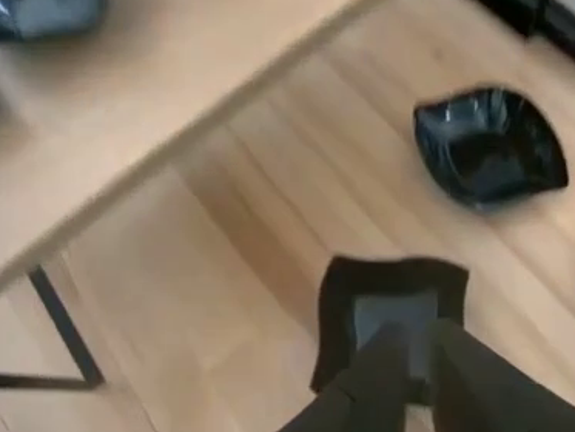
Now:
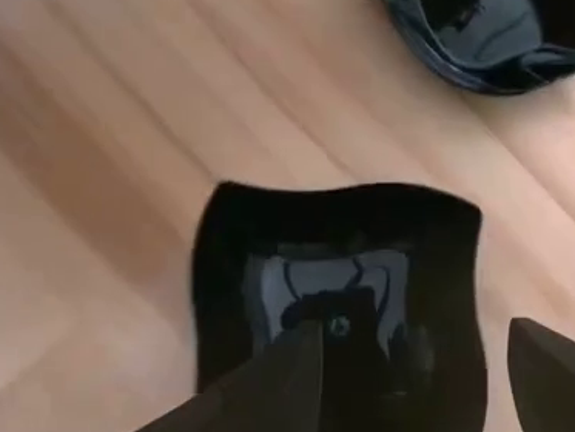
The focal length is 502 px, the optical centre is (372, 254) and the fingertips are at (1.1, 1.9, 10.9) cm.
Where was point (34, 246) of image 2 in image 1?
[242, 291]
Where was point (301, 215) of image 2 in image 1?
[375, 273]
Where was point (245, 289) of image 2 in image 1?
[347, 315]
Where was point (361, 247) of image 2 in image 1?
[408, 293]
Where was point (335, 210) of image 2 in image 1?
[394, 271]
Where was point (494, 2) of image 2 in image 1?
[494, 156]
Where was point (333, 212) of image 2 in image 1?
[394, 272]
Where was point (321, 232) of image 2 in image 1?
[386, 283]
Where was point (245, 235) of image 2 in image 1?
[347, 285]
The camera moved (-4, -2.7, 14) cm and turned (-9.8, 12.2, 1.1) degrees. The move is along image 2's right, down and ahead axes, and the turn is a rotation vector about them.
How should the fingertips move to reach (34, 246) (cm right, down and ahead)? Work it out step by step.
Match in image 1: (242, 291)
Lens distortion: small
Without the rotation = (242, 291) rotated by (9.8, -12.2, -1.1) degrees = (119, 208)
Shift in x = 119 - 34 = 85 px
Pixels from centre = 119 - 372 = -253 px
Depth = (focal length · move right - pixels from centre · move ahead) / shift = (502 · (-4) - (-253) · 14) / 85 = (-2008 - (-3542)) / 85 = 1534 / 85 = 18.0 cm
Right of the camera = (x - centre x) · depth / focal length = (34 - 372) · 18.0 / 502 = -12.1 cm
Down from the camera = (y - centre y) · depth / focal length = (246 - 254) · 18.0 / 502 = -0.3 cm
Offset = (right, down, depth) - fingertips = (-12.1, -0.3, 18.0) - (1.1, 1.9, 10.9) = (-13.2, -2.2, 7.1) cm
If I closed now, would that point be between the fingertips? no
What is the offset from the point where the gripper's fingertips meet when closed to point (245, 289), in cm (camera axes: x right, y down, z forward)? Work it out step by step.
Match in image 1: (347, 315)
Lens distortion: small
Without the rotation = (347, 315) rotated by (9.8, -12.2, -1.1) degrees = (238, 231)
Shift in y = 231 - 289 = -58 px
Pixels from centre = 231 - 254 = -23 px
Depth = (focal length · move down - pixels from centre · move ahead) / shift = (502 · (-2.7) - (-23) · 14) / (-58) = (-1355.4 - (-322)) / (-58) = -1033.4 / (-58) = 17.8 cm
Right of the camera = (x - centre x) · depth / focal length = (245 - 372) · 17.8 / 502 = -4.5 cm
Down from the camera = (y - centre y) · depth / focal length = (289 - 254) · 17.8 / 502 = 1.2 cm
Offset = (right, down, depth) - fingertips = (-4.5, 1.2, 17.8) - (1.1, 1.9, 10.9) = (-5.6, -0.7, 6.9) cm
If I closed now, would that point be between the fingertips? no
